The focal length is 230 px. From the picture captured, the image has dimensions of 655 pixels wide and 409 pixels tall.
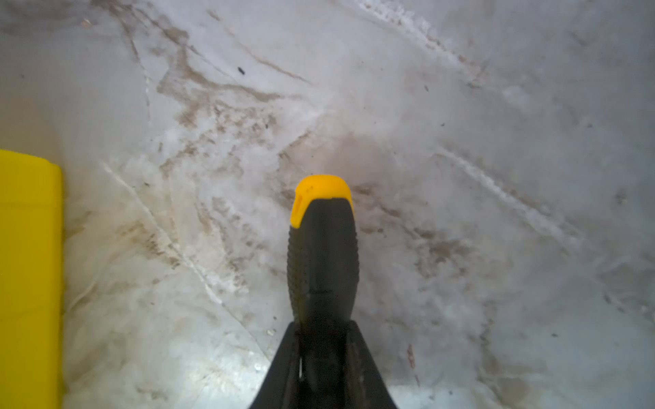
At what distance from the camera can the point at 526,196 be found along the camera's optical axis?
0.317 ft

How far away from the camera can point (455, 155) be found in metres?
0.099

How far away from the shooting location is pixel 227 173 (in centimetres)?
10.7

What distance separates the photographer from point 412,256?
9.9cm

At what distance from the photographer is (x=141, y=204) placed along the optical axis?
0.361ft

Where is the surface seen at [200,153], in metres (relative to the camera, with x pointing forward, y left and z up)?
(0.108, 0.057, 0.022)

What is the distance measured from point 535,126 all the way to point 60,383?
243 mm

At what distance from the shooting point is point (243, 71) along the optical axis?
10.8cm

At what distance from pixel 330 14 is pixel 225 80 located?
0.185 ft

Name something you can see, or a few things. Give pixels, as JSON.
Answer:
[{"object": "screwdriver", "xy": [322, 255]}, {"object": "orange cap", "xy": [320, 193]}]

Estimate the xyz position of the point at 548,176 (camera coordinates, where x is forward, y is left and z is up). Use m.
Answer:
(0.096, -0.095, 0.010)

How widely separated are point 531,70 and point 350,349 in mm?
128

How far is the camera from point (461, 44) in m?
0.101

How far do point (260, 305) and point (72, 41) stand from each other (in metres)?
0.155

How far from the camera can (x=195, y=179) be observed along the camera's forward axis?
0.108 m
